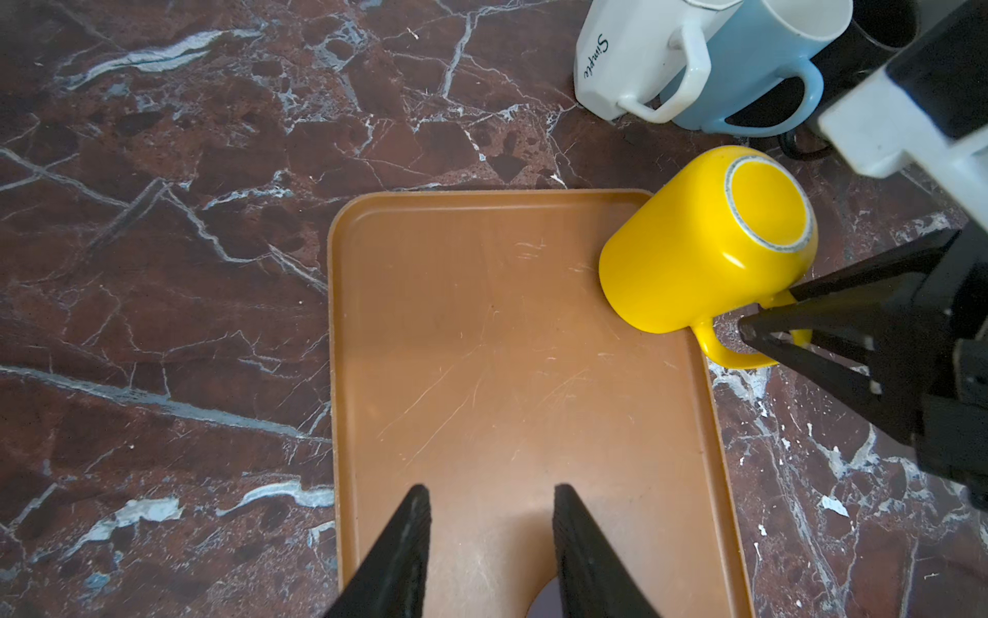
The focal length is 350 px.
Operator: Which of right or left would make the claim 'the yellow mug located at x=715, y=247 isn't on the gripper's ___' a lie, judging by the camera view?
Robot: right
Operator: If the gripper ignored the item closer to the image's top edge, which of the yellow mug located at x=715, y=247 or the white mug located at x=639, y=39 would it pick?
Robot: the yellow mug
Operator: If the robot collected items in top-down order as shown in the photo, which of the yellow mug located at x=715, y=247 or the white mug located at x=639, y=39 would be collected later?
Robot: the yellow mug
